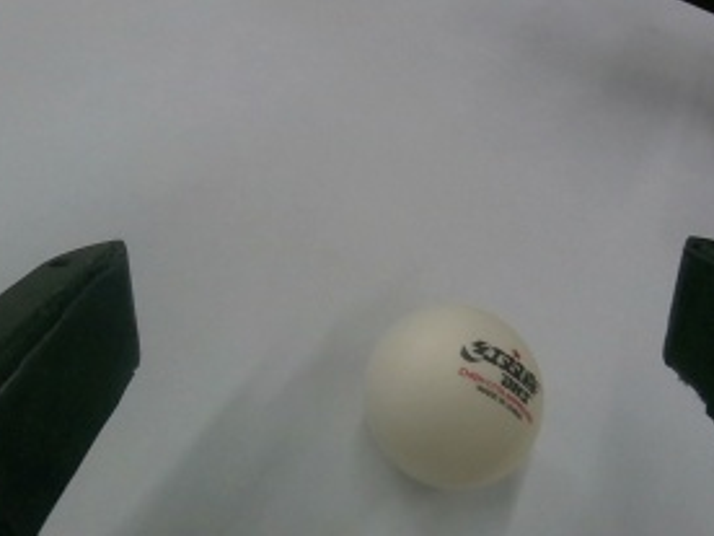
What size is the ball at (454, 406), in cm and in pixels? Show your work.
Physical size ≈ 3.8 cm
Endpoints: (454, 306), (454, 488)
Apparent size = 488 − 306 = 182 px
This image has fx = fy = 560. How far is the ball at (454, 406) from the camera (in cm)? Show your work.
Distance = focal length × physical size / apparent size = 560 × 3.8 / 182 = 11.7 cm
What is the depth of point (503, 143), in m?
0.246
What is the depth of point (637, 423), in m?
0.162
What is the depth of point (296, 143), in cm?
21.7
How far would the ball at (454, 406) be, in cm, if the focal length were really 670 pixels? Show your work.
Distance = focal length × physical size / apparent size = 670 × 3.8 / 182 = 14.0 cm
